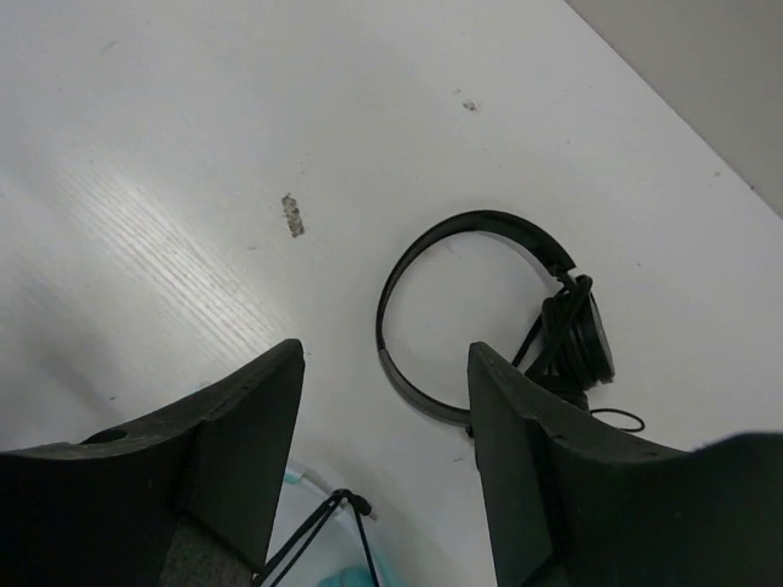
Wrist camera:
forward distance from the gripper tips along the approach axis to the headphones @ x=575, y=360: 0.082 metres.
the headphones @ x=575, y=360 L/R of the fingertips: Right.
